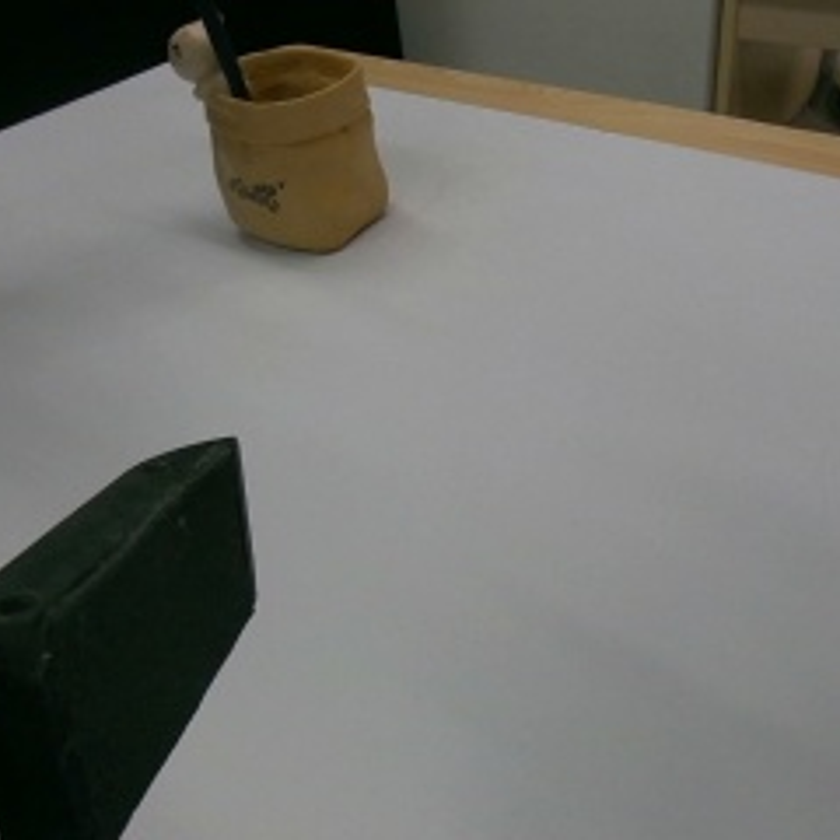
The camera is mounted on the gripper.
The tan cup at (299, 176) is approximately 8 centimetres in width.
